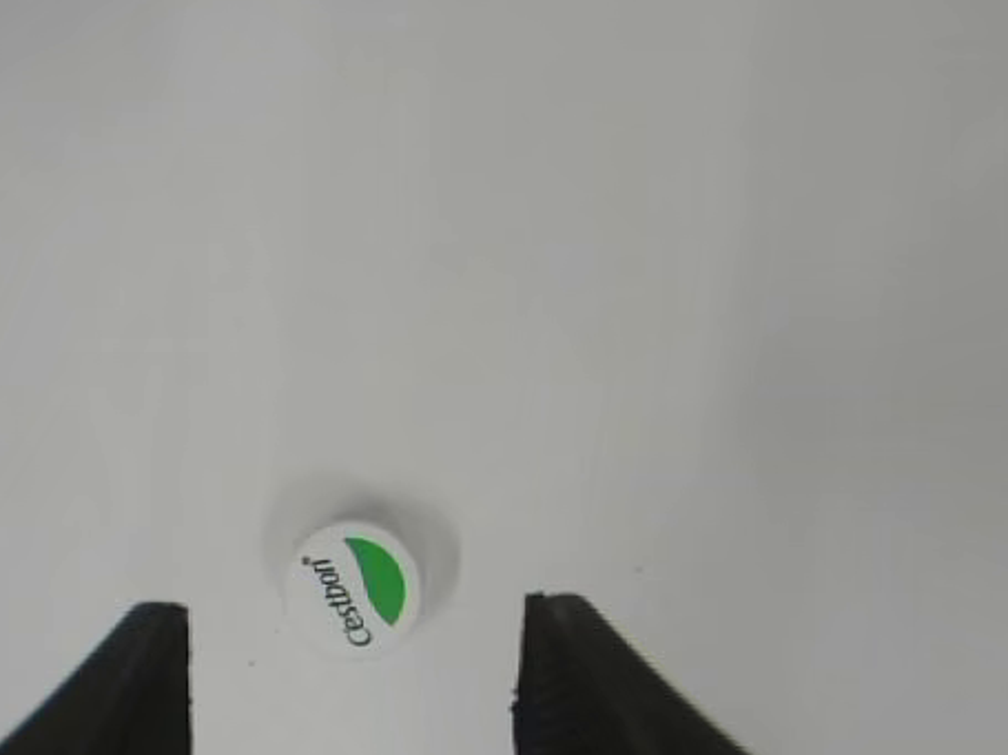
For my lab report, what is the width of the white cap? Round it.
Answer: 3 centimeters
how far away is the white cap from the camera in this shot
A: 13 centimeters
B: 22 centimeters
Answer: B
